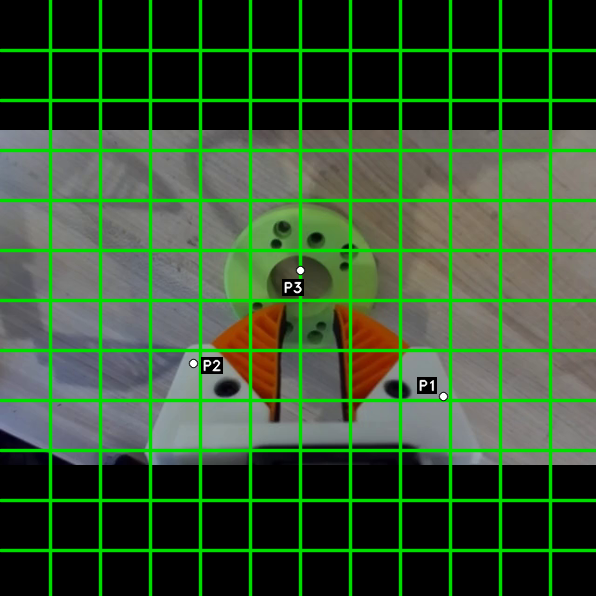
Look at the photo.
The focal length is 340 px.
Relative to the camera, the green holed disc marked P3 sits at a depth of 0.207 m.
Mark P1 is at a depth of 0.137 m.
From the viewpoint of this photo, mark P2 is 0.155 m away.
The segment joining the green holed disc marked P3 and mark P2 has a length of 0.085 m.
